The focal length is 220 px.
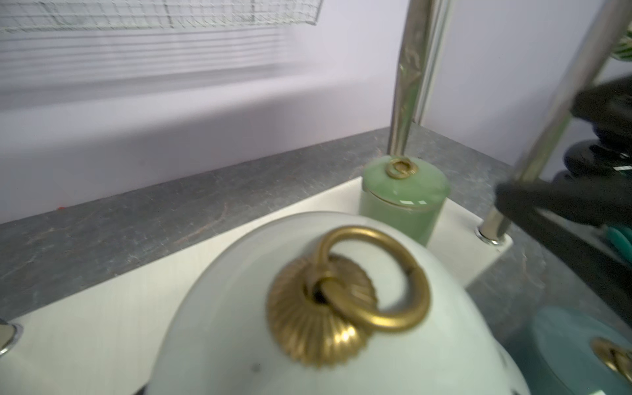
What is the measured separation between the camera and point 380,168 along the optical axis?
20.8 centimetres

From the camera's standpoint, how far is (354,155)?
0.560 metres

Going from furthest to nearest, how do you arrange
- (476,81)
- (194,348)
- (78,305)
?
(476,81), (78,305), (194,348)

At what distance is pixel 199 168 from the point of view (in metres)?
0.527

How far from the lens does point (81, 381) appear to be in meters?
0.163

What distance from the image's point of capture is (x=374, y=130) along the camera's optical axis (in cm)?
67.9

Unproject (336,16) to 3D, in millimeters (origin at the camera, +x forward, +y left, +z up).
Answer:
(518, -42, 391)

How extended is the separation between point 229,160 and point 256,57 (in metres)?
0.227

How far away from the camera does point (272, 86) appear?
0.520 m

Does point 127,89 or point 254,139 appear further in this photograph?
point 254,139

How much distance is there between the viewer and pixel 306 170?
51.0cm

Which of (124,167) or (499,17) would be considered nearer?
(124,167)

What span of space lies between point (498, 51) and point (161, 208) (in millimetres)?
798

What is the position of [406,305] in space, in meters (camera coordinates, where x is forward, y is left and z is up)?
(0.063, -0.025, -0.029)

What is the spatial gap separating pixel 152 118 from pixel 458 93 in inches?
29.59

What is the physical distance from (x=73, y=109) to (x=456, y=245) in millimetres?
626

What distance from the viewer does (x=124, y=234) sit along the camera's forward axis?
1.197 ft

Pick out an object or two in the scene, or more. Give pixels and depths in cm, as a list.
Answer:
- white tea canister (239,325): 5.9 cm
